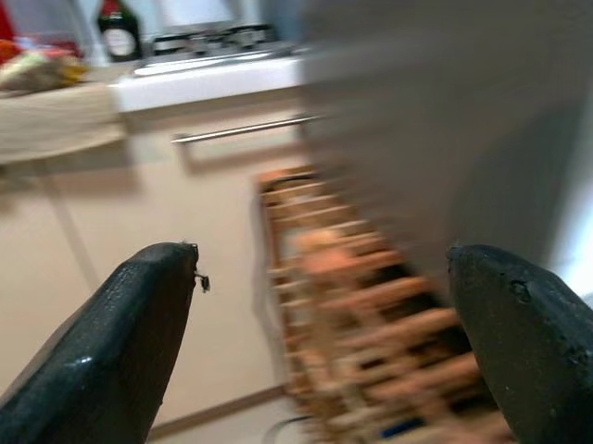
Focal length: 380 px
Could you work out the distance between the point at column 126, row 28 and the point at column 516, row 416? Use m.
roughly 1.030 m
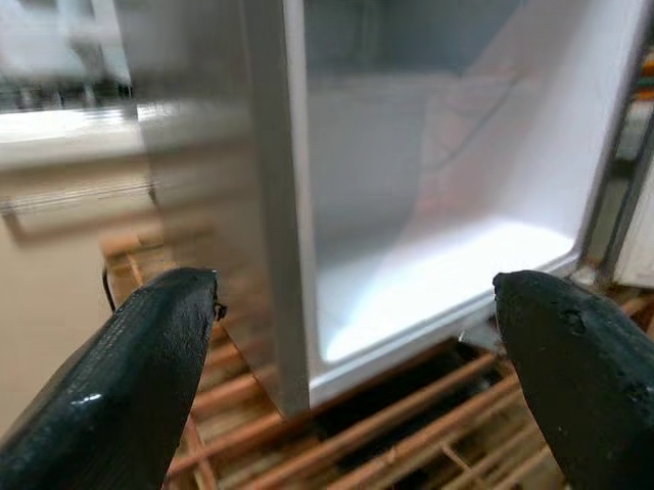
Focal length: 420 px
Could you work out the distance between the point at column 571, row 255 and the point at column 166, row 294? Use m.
roughly 0.529 m
